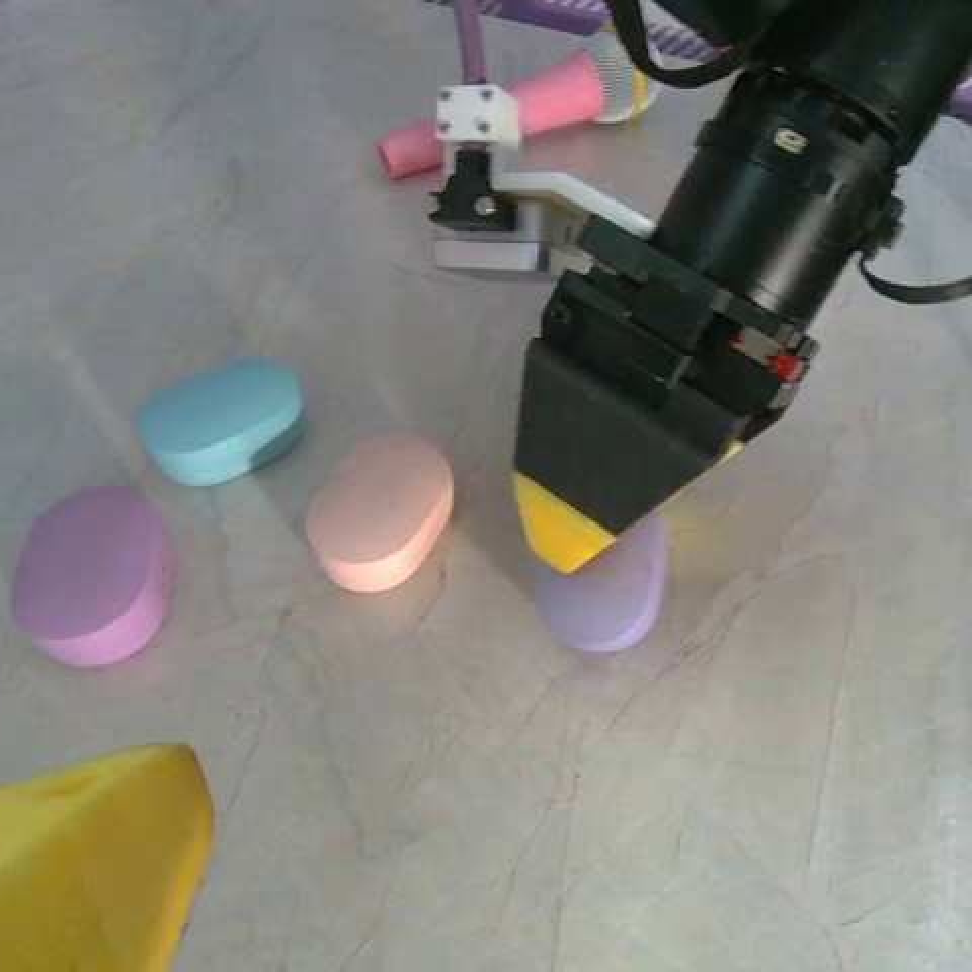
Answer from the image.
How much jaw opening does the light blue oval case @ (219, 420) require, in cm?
5.8 cm or so.
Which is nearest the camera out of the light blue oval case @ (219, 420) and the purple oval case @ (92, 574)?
The purple oval case, it seems.
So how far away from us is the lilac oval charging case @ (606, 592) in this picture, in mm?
It's roughly 263 mm from the lens.
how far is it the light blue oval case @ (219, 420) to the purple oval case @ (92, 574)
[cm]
About 7.0 cm, straight-line.
